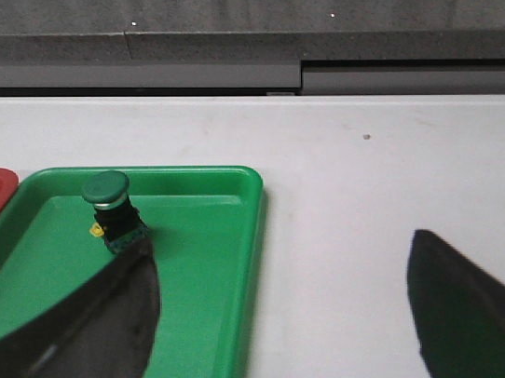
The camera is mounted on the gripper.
Aligning the TCP with the green button located at [102, 189] requires a shift to the left.
Measured left/right from the fingertips, the green tray located at [201, 210] sits 8.1 cm left.
Moving straight along its axis, the tool tip reaches the level of the green tray located at [201, 210] after 31.4 cm.
Seen from the camera, the green button located at [102, 189] lies at a depth of 38.3 cm.
